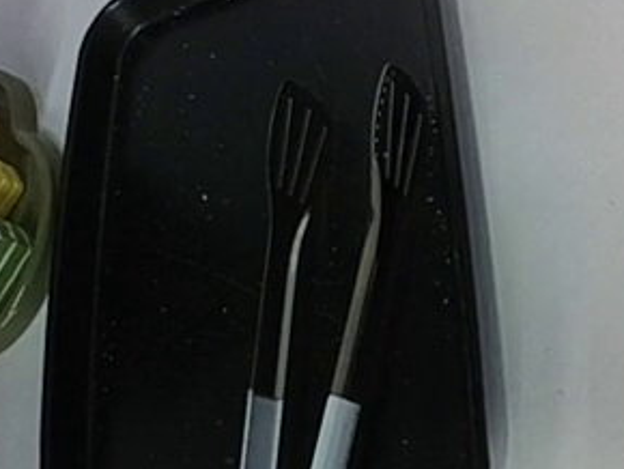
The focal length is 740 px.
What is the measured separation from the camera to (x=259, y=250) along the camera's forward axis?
0.36 m

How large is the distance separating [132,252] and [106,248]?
2.3 cm

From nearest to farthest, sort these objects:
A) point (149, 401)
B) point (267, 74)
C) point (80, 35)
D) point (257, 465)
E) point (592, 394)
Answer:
point (592, 394)
point (257, 465)
point (149, 401)
point (267, 74)
point (80, 35)

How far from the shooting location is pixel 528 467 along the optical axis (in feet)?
0.88

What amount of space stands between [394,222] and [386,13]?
120 millimetres

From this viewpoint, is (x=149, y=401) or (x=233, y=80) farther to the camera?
(x=233, y=80)

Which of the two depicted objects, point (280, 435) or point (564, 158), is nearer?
point (564, 158)

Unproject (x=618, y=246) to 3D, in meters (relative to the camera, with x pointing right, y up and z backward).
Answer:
(0.121, -0.004, -0.277)

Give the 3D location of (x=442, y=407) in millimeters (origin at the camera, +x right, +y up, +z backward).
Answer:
(53, -70, -292)

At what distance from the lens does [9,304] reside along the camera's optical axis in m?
0.43

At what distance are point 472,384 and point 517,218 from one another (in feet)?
0.25

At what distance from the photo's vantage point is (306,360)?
13.03 inches

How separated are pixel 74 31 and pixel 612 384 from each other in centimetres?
44.4

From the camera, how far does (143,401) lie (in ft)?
1.22

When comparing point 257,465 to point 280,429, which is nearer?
point 257,465

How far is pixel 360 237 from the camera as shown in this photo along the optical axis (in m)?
0.34

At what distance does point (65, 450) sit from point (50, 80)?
0.911 feet

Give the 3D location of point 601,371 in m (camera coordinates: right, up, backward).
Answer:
(0.110, -0.051, -0.264)

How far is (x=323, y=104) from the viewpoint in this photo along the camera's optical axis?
14.37 inches

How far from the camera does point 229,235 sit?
1.239 feet

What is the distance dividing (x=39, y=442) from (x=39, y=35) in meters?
0.32

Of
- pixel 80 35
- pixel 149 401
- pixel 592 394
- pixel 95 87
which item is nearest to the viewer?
pixel 592 394

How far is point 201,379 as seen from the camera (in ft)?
1.17
